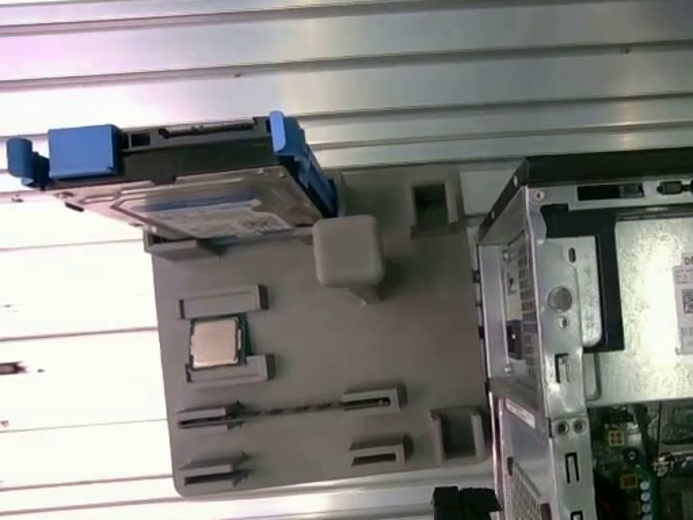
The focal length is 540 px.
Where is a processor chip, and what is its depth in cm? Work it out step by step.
Position in the image: (216, 344)
Endpoints: (190, 345), (242, 339)
Apparent size = sqrt((242 - 190)^2 + (345 - 339)^2) = 52 px
Real size: about 3.5 cm
Distance from the camera = focal length * real size / apparent size = 540 * 3.5 / 52 = 36.3 cm
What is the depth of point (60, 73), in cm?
38.0
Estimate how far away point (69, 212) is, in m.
0.376
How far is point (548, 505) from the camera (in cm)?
21.4
